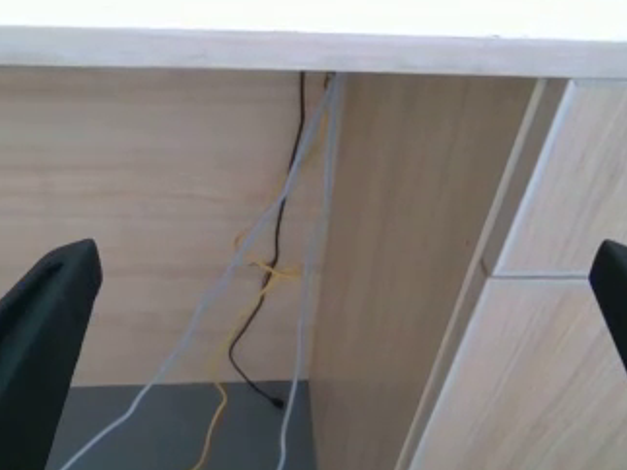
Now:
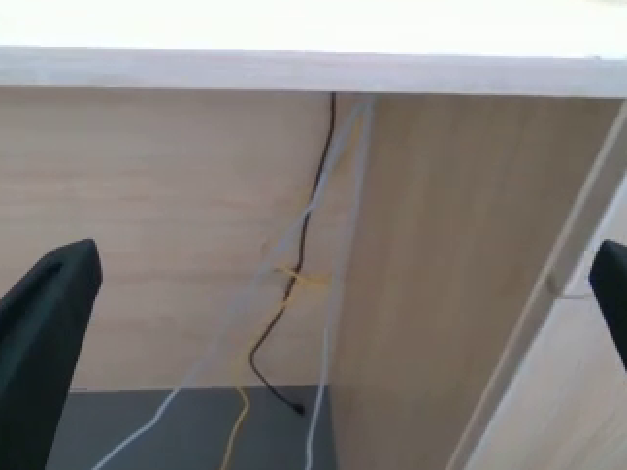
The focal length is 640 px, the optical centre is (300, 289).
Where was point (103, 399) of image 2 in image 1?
[79, 393]
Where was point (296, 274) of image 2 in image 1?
[271, 269]
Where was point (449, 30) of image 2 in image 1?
[355, 10]
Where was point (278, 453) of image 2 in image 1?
[256, 447]
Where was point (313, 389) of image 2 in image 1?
[289, 383]
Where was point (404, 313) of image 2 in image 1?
[369, 303]
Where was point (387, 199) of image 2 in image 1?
[354, 191]
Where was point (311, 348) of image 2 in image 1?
[289, 342]
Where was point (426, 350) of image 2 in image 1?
[386, 338]
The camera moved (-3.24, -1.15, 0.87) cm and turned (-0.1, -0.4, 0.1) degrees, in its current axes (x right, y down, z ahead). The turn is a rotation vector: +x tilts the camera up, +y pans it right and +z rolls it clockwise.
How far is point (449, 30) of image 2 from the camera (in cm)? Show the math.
Match in image 1: (355, 10)
Lens distortion: small
Without the rotation = (355, 10) rotated by (0.1, 0.4, -0.1) degrees = (359, 8)
Disparity in x = 359 - 449 = -90 px
Pixels from centre = 359 - 300 = 59 px
Depth = (focal length * move right - pixels from centre * move ahead) / disparity = (640 * (-3.24) - 59 * 0.87) / (-90) = (-2073.6 - 51.33) / (-90) = -2124.93 / (-90) = 23.6 cm
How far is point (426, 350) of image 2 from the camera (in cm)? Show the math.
Match in image 1: (386, 338)
Lens distortion: small
Without the rotation = (386, 338) rotated by (0.1, 0.4, -0.1) degrees = (391, 337)
Disparity in x = 391 - 426 = -35 px
Pixels from centre = 391 - 300 = 91 px
Depth = (focal length * move right - pixels from centre * move ahead) / disparity = (640 * (-3.24) - 91 * 0.87) / (-35) = (-2073.6 - 79.17) / (-35) = -2152.77 / (-35) = 61.5 cm
